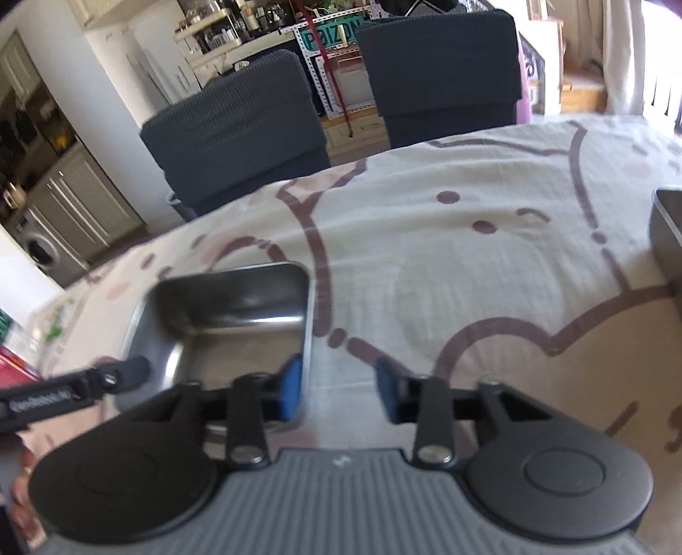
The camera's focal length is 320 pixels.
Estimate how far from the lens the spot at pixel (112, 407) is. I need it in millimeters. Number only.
221
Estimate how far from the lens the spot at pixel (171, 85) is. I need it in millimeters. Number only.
1635
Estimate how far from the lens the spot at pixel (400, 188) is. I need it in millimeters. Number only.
272
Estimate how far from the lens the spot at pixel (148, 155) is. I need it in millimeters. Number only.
1572
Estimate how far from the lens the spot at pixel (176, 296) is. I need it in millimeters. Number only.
191
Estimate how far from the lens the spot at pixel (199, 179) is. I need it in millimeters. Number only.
659
